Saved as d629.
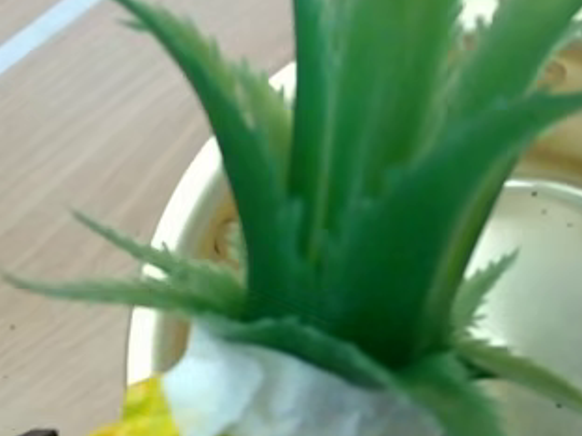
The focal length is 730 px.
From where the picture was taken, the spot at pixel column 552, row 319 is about 8.3 inches away.
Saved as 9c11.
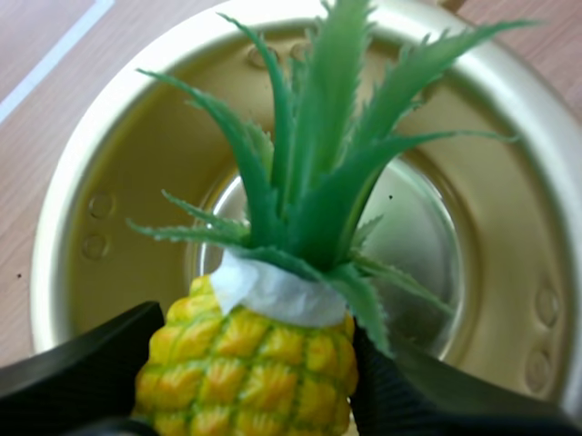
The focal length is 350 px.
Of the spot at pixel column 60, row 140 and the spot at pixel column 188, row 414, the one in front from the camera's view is the spot at pixel column 188, row 414.
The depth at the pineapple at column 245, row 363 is 2.9 inches.
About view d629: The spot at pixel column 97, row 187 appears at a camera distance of 11.2 inches.
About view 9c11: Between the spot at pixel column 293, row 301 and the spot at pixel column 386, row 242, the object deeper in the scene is the spot at pixel column 386, row 242.
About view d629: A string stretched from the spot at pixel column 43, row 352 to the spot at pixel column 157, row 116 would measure 3.9 inches.
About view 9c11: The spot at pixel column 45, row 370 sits 2.7 inches from the camera.
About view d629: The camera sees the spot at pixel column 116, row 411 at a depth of 10.0 inches.
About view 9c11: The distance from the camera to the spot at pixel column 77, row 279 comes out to 5.0 inches.
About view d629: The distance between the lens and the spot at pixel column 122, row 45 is 11.9 inches.
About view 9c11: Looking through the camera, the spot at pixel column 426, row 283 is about 5.7 inches away.
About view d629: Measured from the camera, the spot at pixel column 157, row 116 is 11.2 inches away.
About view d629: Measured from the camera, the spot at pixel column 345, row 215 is 3.2 inches away.
